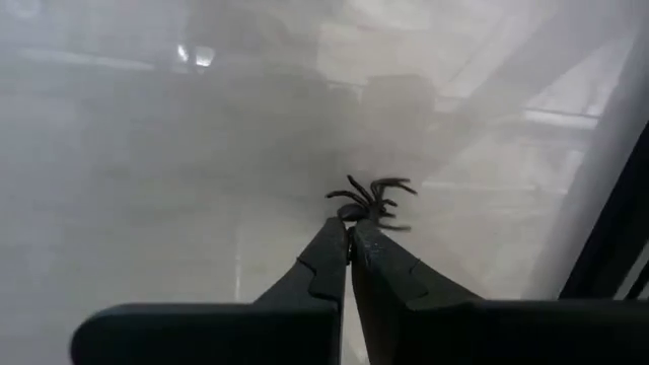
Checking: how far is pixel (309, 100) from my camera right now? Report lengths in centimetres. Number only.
9.7

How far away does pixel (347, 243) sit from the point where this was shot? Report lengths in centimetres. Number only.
9.0

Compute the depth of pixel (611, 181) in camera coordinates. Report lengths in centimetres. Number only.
13.4

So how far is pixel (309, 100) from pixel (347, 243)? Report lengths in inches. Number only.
1.7

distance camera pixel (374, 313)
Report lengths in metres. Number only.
0.078

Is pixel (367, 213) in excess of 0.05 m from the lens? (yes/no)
Yes.

